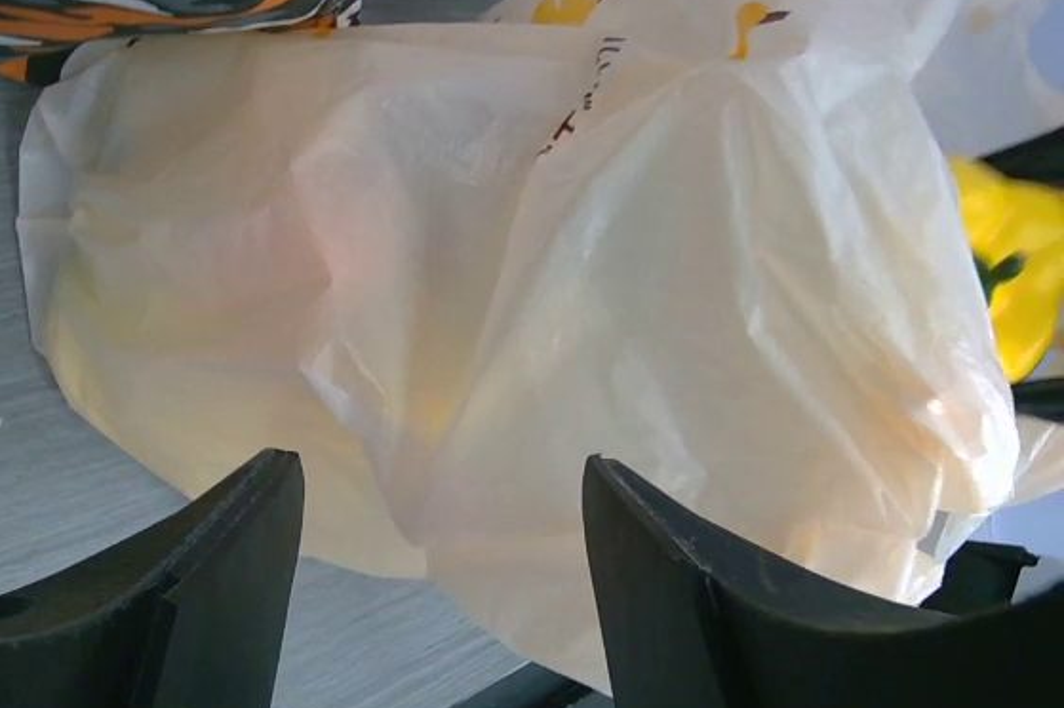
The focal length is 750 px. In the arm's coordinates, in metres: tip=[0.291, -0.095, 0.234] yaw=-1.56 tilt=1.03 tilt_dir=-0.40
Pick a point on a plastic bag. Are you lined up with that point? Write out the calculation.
Plastic bag: at (452, 263)
Going straight down, the gripper lands at: (248, 437)
Offset right in the image ≈ 0.026 m
Offset up in the image ≈ 0.048 m
Image right, in the arm's axes = (cos(yaw), sin(yaw)) = (cos(-1.56), sin(-1.56)) = (0.011, -1.000)
Image up, in the arm's axes = (-sin(yaw), cos(yaw)) = (1.000, 0.011)
Move = offset right × image right + offset up × image up = 0.026 × (0.011, -1.000) + 0.048 × (1.000, 0.011) = (0.048, -0.025) m
Goal = tip + move = (0.291, -0.095) + (0.048, -0.025) = (0.339, -0.120) m
Distance to move = √(0.048² + (-0.025)²) = 0.054 m
Lined up (within 0.02 m)? 0.054 ≥ 0.02, so no
